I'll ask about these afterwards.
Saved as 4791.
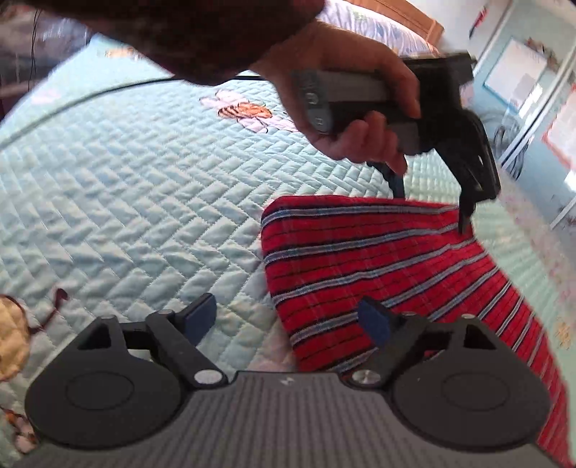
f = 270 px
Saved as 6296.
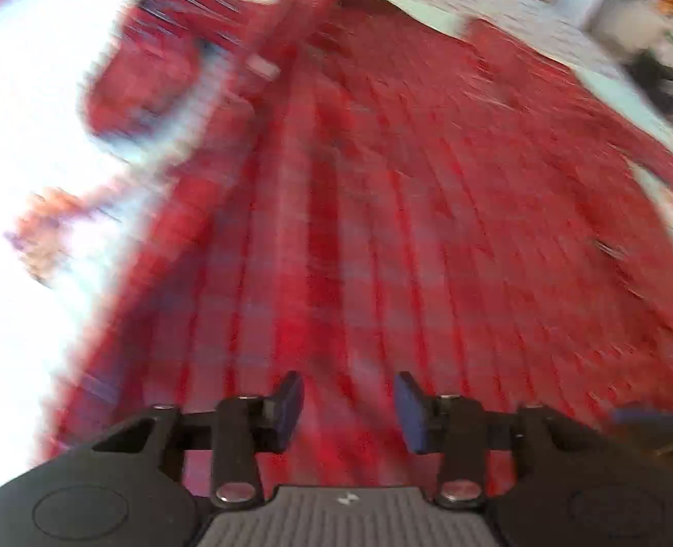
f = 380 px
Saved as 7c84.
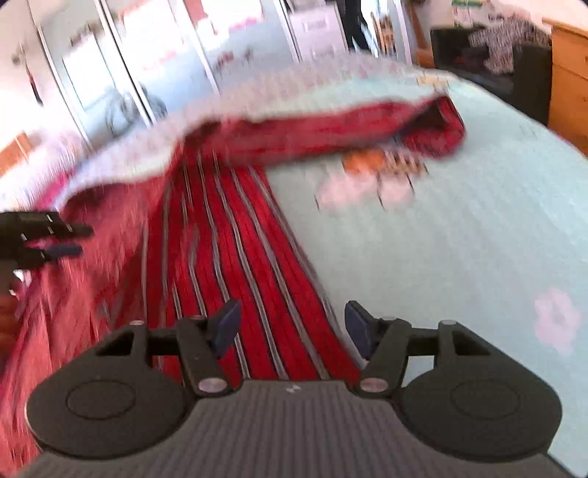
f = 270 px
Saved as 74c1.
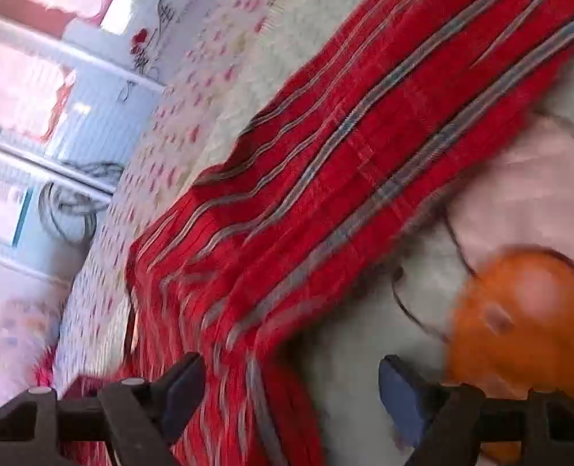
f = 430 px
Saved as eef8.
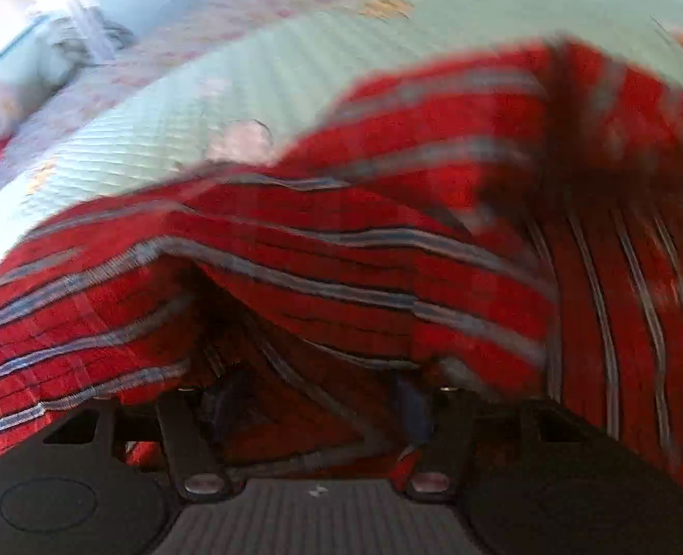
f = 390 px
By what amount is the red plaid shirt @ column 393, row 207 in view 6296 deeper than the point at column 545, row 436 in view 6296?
7.7 in.

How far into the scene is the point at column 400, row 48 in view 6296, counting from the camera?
15.8 in.

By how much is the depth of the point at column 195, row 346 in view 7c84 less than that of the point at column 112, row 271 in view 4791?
3.5 in.

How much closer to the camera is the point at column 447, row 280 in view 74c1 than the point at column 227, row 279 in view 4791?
2.2 in.

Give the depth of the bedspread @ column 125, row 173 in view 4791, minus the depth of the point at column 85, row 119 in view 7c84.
-57.6 in.

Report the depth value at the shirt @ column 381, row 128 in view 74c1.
6.8 in.

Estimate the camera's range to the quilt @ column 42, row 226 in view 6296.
8.4 in.

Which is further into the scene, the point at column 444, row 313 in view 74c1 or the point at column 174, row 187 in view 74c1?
The point at column 174, row 187 in view 74c1.

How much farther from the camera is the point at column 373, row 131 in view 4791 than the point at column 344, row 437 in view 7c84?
4.8 in.

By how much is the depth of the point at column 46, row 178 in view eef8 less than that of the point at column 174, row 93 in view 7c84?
53.1 in.

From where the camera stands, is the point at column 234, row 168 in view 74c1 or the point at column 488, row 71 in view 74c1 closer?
The point at column 488, row 71 in view 74c1.

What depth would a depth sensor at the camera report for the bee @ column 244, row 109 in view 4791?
15.2 in.

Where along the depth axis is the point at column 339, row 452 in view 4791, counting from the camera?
1.4 in.

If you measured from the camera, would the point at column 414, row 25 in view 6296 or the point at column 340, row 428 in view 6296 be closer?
The point at column 340, row 428 in view 6296.

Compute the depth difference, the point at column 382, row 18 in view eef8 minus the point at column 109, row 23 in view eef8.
-39.4 in.

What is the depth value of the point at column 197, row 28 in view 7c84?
57.4 in.

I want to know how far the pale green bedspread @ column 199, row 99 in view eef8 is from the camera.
14.6 in.

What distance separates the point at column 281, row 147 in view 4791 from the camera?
13.4 in.

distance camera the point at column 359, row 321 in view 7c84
4.0 in.

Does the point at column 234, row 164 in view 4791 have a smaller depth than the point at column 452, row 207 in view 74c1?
No.

